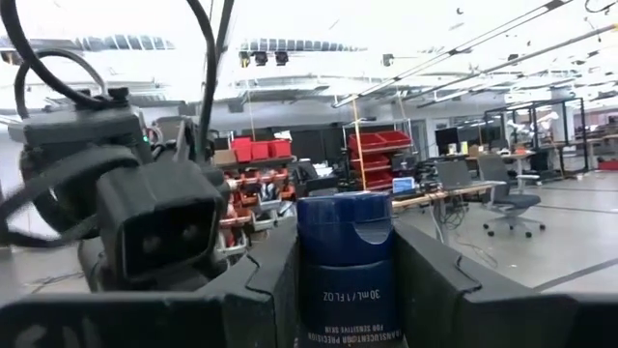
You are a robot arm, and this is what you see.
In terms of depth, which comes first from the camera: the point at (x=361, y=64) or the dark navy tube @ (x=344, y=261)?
The dark navy tube @ (x=344, y=261)
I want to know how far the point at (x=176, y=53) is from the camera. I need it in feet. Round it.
13 feet
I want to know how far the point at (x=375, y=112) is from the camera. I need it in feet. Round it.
18 feet
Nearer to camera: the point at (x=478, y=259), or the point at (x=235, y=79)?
The point at (x=478, y=259)
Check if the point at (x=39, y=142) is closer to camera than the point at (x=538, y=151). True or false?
True
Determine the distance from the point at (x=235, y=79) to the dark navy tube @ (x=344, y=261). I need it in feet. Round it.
16 feet
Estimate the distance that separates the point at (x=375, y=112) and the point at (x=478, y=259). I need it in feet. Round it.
10 feet
